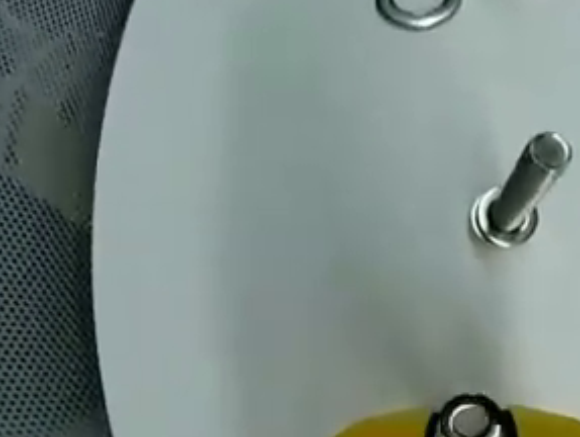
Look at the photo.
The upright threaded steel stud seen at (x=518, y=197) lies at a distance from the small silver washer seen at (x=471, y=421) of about 7.5 cm.
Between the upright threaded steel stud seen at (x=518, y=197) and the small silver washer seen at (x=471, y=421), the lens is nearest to the upright threaded steel stud.
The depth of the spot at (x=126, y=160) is 18.3 cm.
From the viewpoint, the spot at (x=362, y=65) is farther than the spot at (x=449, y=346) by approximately 3.3 cm.
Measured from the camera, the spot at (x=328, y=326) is 14.0 cm away.
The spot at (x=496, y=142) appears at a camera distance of 13.6 cm.
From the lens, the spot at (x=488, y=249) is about 12.9 cm away.
